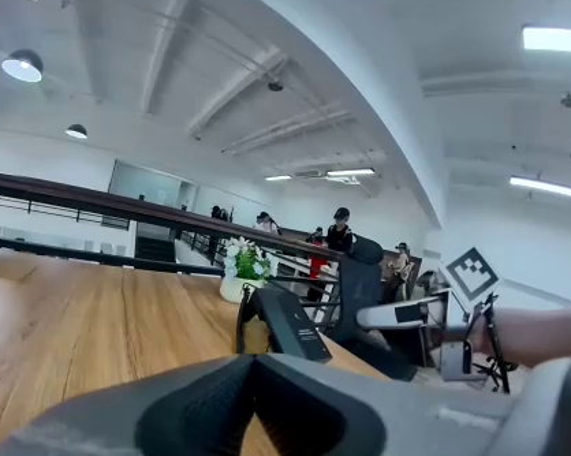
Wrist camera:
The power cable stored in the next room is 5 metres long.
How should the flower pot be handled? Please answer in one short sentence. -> It should be held gently by the pot and kept upright, without squeezing the flowers.
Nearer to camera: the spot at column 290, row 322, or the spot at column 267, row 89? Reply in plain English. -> The spot at column 290, row 322, by the look of it.
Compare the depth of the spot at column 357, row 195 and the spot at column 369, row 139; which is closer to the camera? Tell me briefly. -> That would be the spot at column 369, row 139.
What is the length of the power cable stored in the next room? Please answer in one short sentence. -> The power cable is 5 metres long.
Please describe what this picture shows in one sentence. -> The picture shows a wooden tabletop with a small pot of flowers and a black object on it, seen past a gripper, with another hand-held device bearing a black-and-white square marker on the right and several people beyond a railing in a white-walled room.
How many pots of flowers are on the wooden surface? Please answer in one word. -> One.
